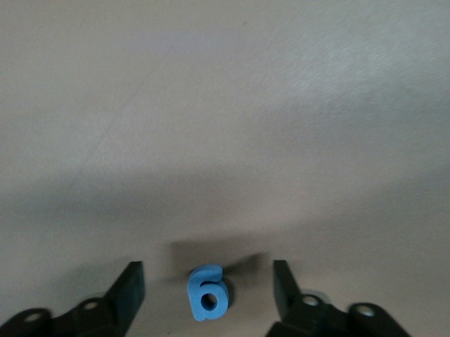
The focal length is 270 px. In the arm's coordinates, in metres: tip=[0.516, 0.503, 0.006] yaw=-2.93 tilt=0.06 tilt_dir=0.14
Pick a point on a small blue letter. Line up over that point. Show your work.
Small blue letter: pixel (207, 287)
Where the gripper would land: (209, 266)
Error right in the picture ~ -0.002 m
Error up in the picture ~ -0.013 m
Picture right, in the arm's axes = (cos(yaw), sin(yaw)) = (cos(-2.93), sin(-2.93)) = (-0.978, -0.210)
Picture up, in the arm's axes = (-sin(yaw), cos(yaw)) = (0.210, -0.978)
Move = error right * picture right + error up * picture up = -0.002 * (-0.978, -0.210) + (-0.013) * (0.210, -0.978) = (-0.001, 0.013) m
Target = tip + move = (0.516, 0.503) + (-0.001, 0.013) = (0.515, 0.516) m
Length of the move = sqrt((-0.001)**2 + 0.013**2) = 0.013 m
Lined up before moving (within 0.02 m)? 0.013 < 0.02, so yes
